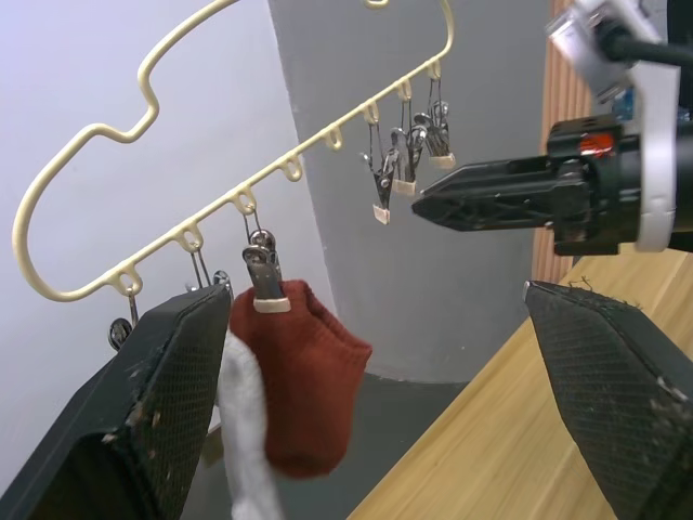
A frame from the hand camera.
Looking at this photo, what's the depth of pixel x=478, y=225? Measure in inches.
Approximately 7.6 in.
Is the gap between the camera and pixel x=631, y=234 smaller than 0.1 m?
No.
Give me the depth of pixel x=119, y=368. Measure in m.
Approximately 0.066 m.
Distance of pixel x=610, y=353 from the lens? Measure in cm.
Approximately 7.1 cm.
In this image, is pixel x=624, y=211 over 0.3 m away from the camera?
No.
